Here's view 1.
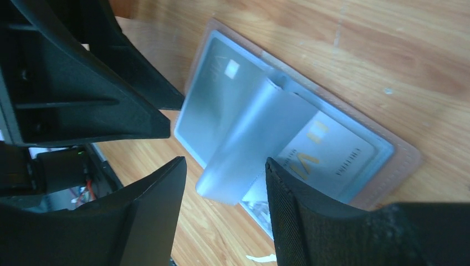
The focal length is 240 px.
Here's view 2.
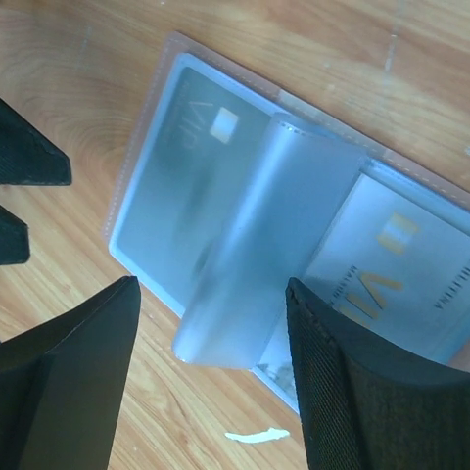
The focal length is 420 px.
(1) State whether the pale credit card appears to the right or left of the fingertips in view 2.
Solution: Right
